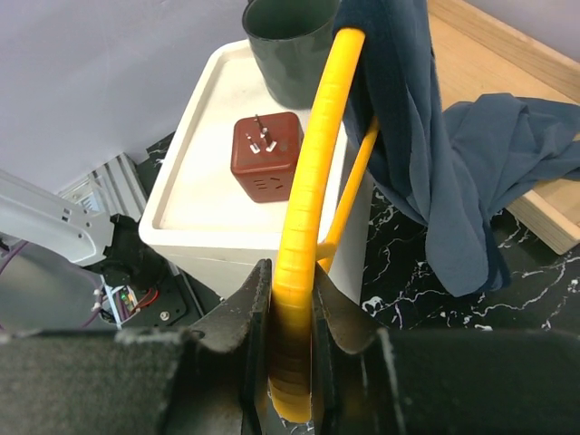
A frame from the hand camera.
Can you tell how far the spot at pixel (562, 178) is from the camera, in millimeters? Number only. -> 520
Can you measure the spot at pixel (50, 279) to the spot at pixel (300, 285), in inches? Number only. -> 28.4
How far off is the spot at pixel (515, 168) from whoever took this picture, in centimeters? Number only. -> 47.2
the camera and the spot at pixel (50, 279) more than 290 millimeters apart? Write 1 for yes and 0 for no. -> 1
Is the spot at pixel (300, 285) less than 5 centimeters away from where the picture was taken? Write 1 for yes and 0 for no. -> 0
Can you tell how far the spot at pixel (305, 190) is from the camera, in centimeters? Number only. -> 10.5
